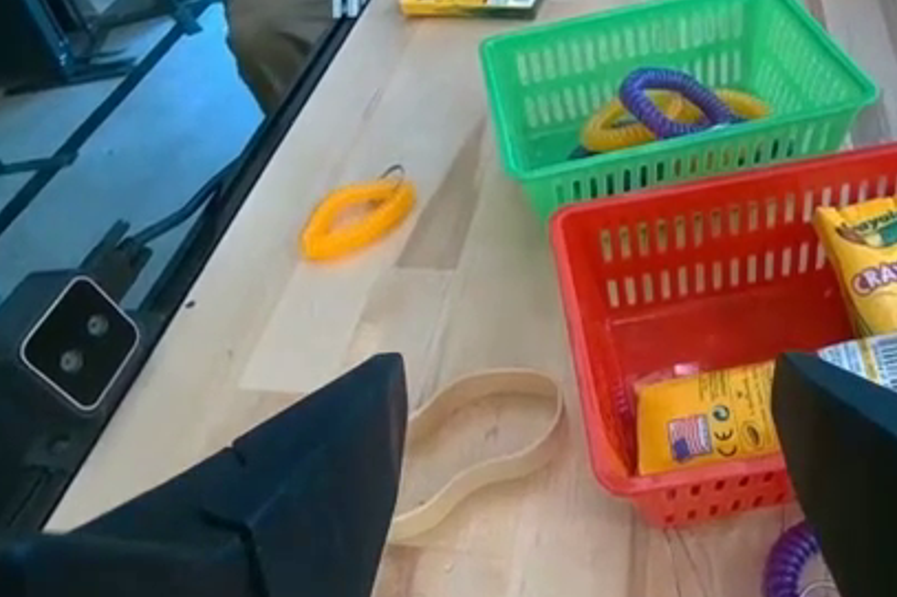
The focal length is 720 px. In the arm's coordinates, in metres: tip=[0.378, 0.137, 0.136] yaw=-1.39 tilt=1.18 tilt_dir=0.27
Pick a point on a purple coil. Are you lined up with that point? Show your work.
Purple coil: at (801, 587)
Going straight down, the gripper lands: below the picture
Gap right in the picture ≈ 0.042 m
Gap up in the picture ≈ 0.020 m
Picture right, in the arm's axes = (cos(yaw), sin(yaw)) = (cos(-1.39), sin(-1.39)) = (0.180, -0.984)
Picture up, in the arm's axes = (-sin(yaw), cos(yaw)) = (0.984, 0.180)
Move = gap right × picture right + gap up × picture up = 0.042 × (0.180, -0.984) + 0.020 × (0.984, 0.180) = (0.027, -0.038) m
New position = tip + move = (0.378, 0.137) + (0.027, -0.038) = (0.405, 0.099) m
Distance to move = √(0.027² + (-0.038)²) = 0.047 m
Lined up (within 0.02 m)? 0.047 ≥ 0.02, so no
